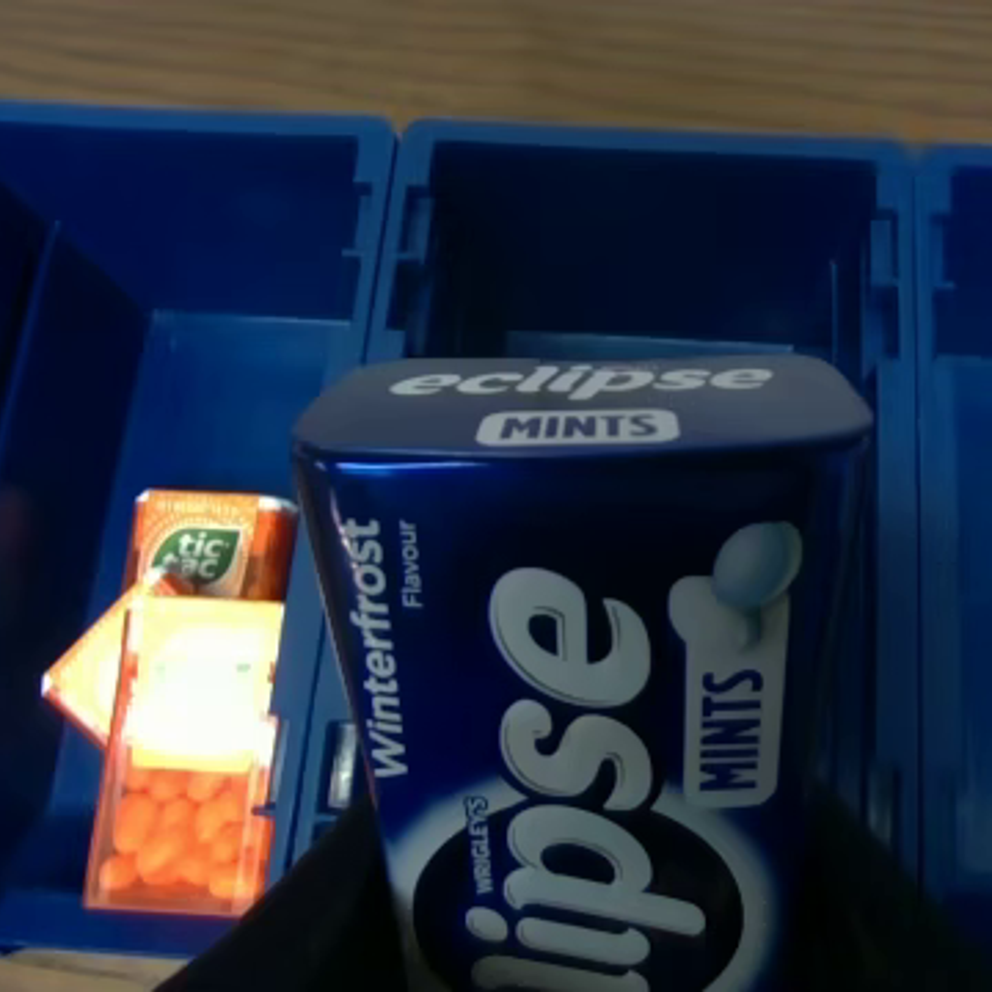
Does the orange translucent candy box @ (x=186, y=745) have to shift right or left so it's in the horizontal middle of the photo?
right
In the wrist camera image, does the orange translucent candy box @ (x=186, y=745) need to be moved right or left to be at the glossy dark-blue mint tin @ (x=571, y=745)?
right
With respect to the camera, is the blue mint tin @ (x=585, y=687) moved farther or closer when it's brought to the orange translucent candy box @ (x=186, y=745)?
farther
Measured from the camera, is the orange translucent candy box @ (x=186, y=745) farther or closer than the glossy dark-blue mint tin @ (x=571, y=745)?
farther
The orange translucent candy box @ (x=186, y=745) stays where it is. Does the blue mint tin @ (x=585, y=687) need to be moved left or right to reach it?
left
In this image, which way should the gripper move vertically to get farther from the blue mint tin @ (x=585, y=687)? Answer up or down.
down
